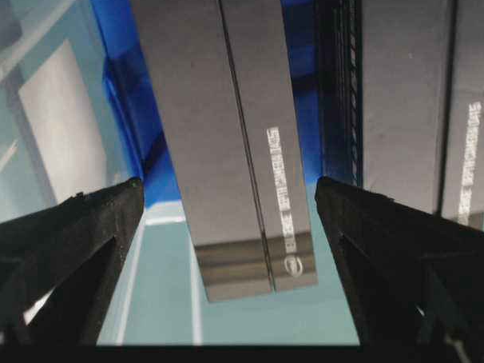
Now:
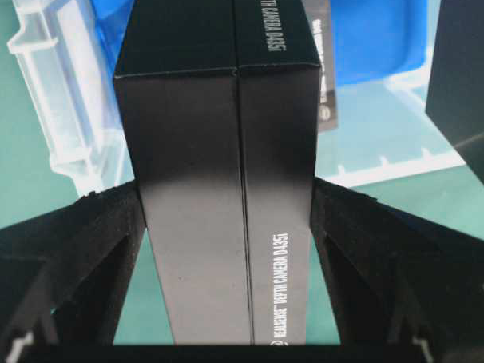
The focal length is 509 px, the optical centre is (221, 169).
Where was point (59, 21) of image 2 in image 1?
[24, 103]
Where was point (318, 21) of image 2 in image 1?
[478, 107]
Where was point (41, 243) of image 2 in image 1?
on the gripper
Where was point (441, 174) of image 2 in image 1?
out of view
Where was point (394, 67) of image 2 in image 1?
out of view
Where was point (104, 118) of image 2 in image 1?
hidden
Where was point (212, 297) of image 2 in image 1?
out of view
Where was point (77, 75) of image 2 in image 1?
[55, 193]
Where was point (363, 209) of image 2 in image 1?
on the gripper
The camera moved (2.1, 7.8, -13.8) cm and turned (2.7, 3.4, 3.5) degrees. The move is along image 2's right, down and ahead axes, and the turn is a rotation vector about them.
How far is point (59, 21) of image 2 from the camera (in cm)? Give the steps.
Match in image 1: (24, 103)
Lens distortion: small
Corrected for the turn = (24, 103) rotated by (-2.7, -3.4, -3.5) degrees = (-14, 139)
Shift in y = 139 - 21 = 118 px
Pixels from centre = 139 - 169 = -30 px
Depth = (focal length * move down - pixels from centre * move ahead) / shift = (509 * 7.8 - (-30) * (-13.8)) / 118 = (3970.2 - 414) / 118 = 3556.2 / 118 = 30.1 cm
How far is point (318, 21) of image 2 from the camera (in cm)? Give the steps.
Match in image 1: (478, 107)
Lens distortion: small
Corrected for the turn = (478, 107) rotated by (-2.7, -3.4, -3.5) degrees = (437, 118)
Shift in x = 437 - 318 = 119 px
Pixels from centre = 437 - 221 = 216 px
Depth = (focal length * move right - pixels from centre * move ahead) / shift = (509 * 2.1 - 216 * (-13.8)) / 119 = (1068.9 - (-2980.8)) / 119 = 4049.7 / 119 = 34.0 cm
